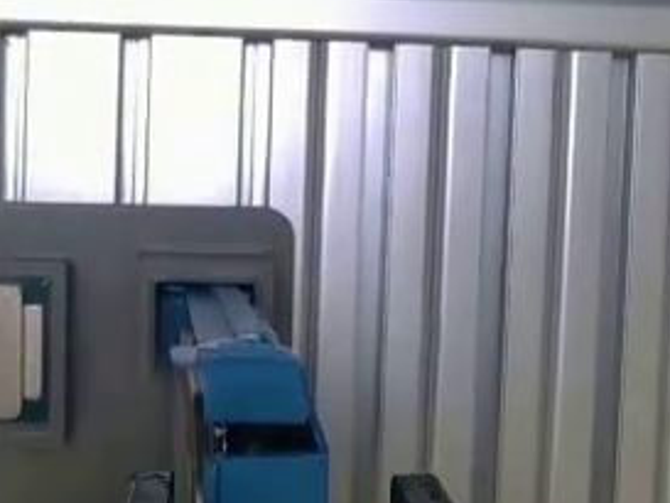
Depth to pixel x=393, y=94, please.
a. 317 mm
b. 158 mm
a
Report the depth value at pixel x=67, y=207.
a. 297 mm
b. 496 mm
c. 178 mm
a
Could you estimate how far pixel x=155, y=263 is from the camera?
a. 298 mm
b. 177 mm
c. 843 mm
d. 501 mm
a
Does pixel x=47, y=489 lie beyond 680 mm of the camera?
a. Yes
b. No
b
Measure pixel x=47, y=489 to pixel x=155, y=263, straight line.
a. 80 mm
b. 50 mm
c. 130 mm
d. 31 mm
a
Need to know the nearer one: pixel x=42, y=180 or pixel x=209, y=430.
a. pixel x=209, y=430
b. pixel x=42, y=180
a
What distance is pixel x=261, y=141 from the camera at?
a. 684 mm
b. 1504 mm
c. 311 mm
c
